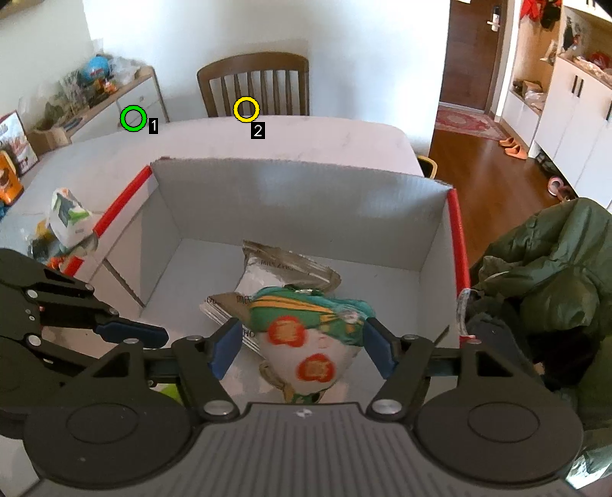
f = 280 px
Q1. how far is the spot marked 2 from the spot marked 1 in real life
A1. 19.9 inches

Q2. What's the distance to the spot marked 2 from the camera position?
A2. 43.0 inches

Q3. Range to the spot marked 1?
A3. 38.4 inches

